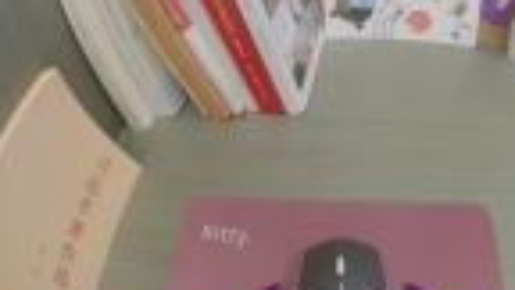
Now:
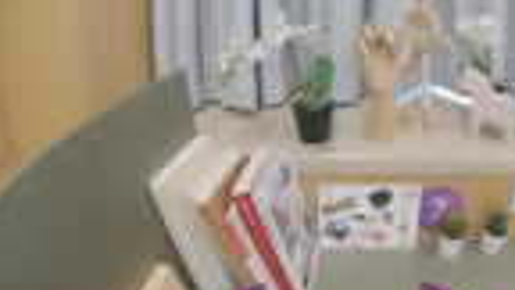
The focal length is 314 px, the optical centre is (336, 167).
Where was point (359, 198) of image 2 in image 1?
out of view
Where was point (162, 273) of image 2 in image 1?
[42, 81]
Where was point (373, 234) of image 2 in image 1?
[412, 17]
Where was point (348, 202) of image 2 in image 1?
out of view
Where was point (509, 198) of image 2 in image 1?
out of view
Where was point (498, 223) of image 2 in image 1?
out of view
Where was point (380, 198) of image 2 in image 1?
out of view
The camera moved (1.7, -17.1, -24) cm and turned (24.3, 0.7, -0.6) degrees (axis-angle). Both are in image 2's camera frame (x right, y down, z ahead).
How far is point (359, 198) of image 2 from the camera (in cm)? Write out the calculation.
In image 1: out of view, so can't triangulate
Depth ≈ 63.8 cm
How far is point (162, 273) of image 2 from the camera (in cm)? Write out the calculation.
In image 1: (42, 81)
Lens distortion: too large to triangulate
Depth ≈ 41.9 cm
